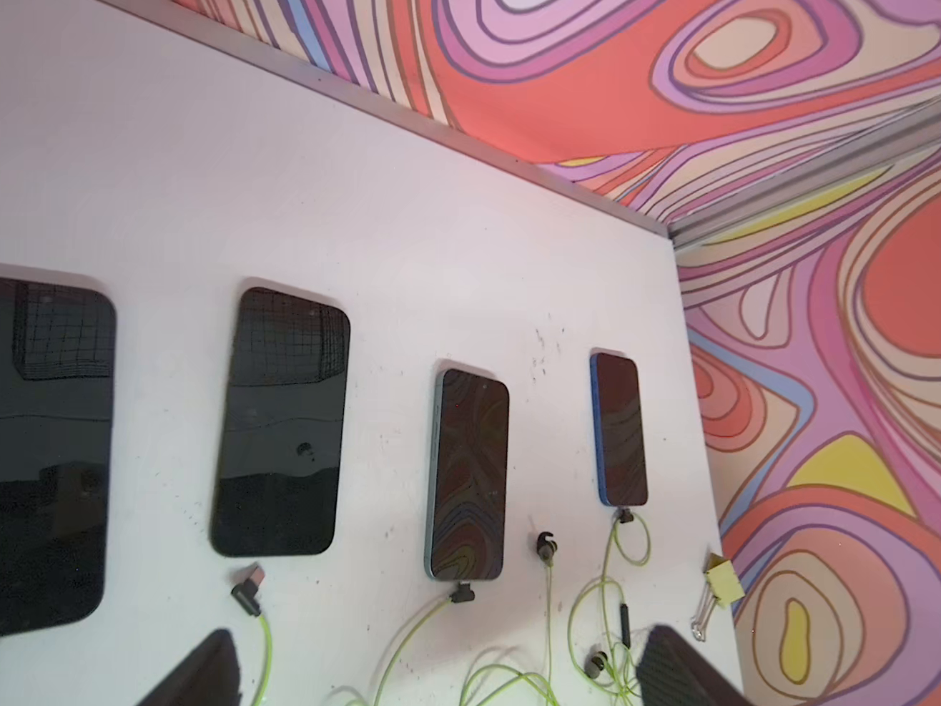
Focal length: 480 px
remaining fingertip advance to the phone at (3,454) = 4.5 inches
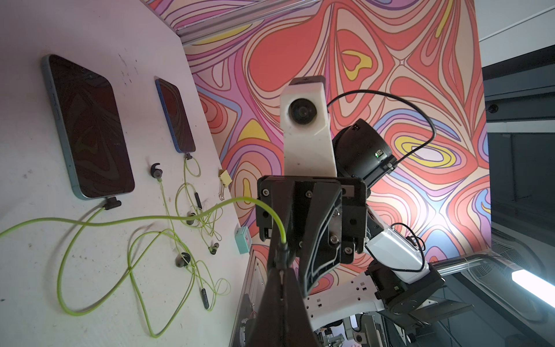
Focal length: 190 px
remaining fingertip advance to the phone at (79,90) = 6.9 inches
